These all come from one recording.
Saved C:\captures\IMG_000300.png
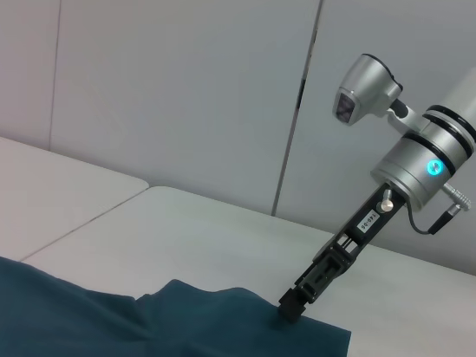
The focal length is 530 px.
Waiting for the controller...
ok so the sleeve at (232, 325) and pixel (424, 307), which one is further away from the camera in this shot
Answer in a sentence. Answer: Given the sleeve at (232, 325) and pixel (424, 307), the farther one from the lens is pixel (424, 307).
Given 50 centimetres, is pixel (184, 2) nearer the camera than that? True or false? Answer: false
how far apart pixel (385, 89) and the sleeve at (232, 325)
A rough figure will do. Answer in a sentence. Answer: The distance of pixel (385, 89) from the sleeve at (232, 325) is about 25 centimetres.
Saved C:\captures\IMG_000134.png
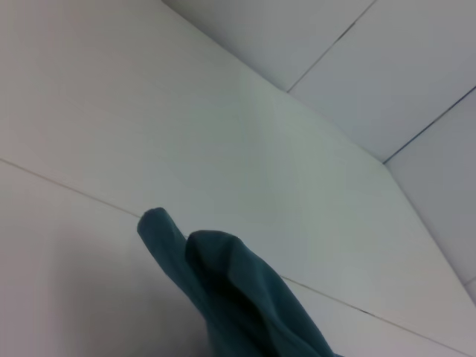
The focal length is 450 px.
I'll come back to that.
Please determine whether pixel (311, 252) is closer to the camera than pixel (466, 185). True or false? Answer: true
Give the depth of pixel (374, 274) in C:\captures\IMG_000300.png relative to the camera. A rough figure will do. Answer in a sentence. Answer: The picture puts pixel (374, 274) in C:\captures\IMG_000300.png at a depth of 66 centimetres.
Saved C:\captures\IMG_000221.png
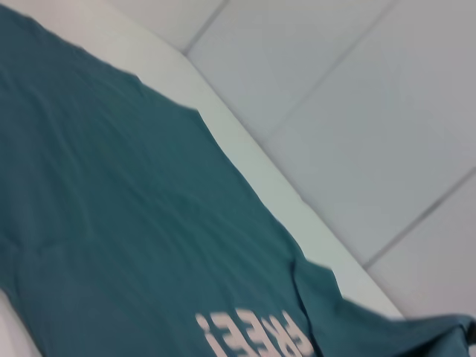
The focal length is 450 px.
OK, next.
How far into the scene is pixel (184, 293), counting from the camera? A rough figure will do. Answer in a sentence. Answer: The camera sees pixel (184, 293) at a depth of 37 centimetres.
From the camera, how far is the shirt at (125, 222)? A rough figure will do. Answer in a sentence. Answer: From where the picture was taken, the shirt at (125, 222) is about 39 centimetres away.
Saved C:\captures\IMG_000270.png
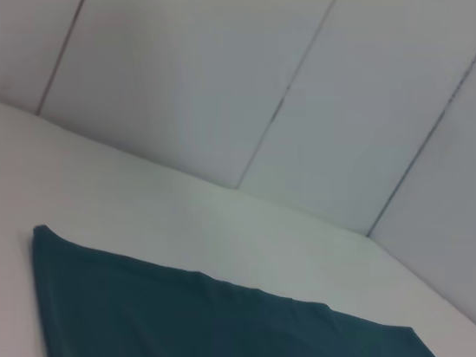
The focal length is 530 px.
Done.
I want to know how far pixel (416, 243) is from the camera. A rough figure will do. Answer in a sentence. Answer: Looking through the camera, pixel (416, 243) is about 114 centimetres away.
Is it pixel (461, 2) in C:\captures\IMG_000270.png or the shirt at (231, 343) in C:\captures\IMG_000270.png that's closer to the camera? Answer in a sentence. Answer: Of the shirt at (231, 343) in C:\captures\IMG_000270.png and pixel (461, 2) in C:\captures\IMG_000270.png, the one nearer the lens is the shirt at (231, 343) in C:\captures\IMG_000270.png.
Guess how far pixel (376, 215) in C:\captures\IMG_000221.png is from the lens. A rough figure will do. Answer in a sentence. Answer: Measured from the camera, pixel (376, 215) in C:\captures\IMG_000221.png is 97 centimetres away.
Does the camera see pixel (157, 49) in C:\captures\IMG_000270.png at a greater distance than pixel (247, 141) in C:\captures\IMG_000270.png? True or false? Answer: false
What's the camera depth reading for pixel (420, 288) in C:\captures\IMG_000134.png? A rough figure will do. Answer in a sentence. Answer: The distance between the lens and pixel (420, 288) in C:\captures\IMG_000134.png is 75 centimetres.
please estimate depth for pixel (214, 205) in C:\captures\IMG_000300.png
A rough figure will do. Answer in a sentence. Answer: From where the picture was taken, pixel (214, 205) in C:\captures\IMG_000300.png is about 78 centimetres away.
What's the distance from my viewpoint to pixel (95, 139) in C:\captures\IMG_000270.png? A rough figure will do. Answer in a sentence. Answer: The depth of pixel (95, 139) in C:\captures\IMG_000270.png is 89 centimetres.
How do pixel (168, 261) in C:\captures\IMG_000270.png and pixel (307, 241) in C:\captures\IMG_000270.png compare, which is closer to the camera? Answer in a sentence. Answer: Between pixel (307, 241) in C:\captures\IMG_000270.png and pixel (168, 261) in C:\captures\IMG_000270.png, the nearer to the camera turns out to be pixel (168, 261) in C:\captures\IMG_000270.png.
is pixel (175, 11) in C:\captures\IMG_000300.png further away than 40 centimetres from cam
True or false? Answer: true
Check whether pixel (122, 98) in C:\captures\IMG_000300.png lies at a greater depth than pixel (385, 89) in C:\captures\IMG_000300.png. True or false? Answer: true
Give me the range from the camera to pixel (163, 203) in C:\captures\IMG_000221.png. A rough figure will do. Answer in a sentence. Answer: The range from the camera to pixel (163, 203) in C:\captures\IMG_000221.png is 47 centimetres.
